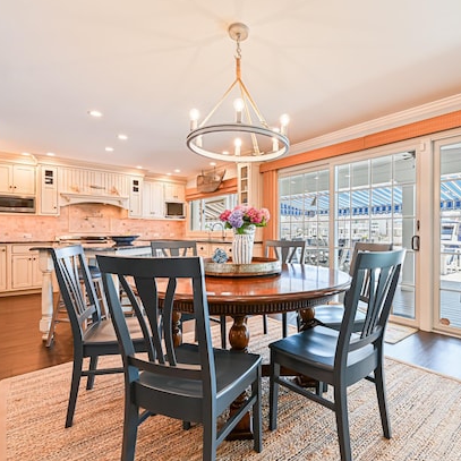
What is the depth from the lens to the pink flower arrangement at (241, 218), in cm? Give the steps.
Edge pixels: (224, 225), (269, 211)
Physical size across the line of sight ≈ 30.7 cm
Apparent size = sqrt((269 - 224)^2 + (225 - 211)^2) = 47 px
Focal length ≈ 300 px
Depth = focal length * physical size / apparent size = 300 * 30.7 / 47 = 196.0 cm
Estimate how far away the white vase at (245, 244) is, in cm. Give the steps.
Edge pixels: (246, 226), (242, 264)
Physical size across the line of sight ≈ 25.9 cm
Apparent size = sqrt((246 - 242)^2 + (264 - 226)^2) = 38 px
Depth = focal length * physical size / apparent size = 300 * 25.9 / 38 = 204.5 cm
